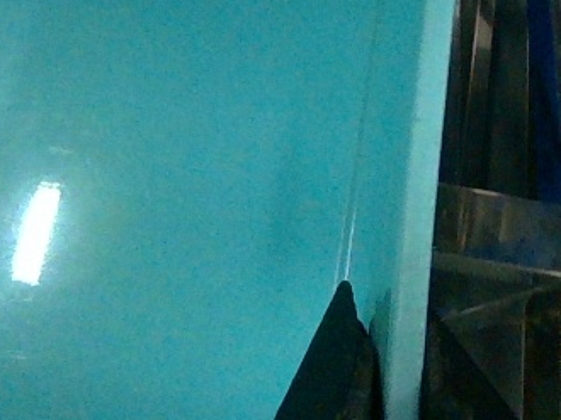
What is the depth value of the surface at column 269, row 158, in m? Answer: 0.183 m
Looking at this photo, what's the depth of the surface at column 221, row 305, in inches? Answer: 6.9 in
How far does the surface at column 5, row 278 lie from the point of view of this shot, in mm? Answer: 178 mm
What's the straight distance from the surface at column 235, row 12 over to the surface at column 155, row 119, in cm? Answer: 3.8 cm
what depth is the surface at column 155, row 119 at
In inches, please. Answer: 7.3 in
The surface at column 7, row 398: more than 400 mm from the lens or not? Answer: No
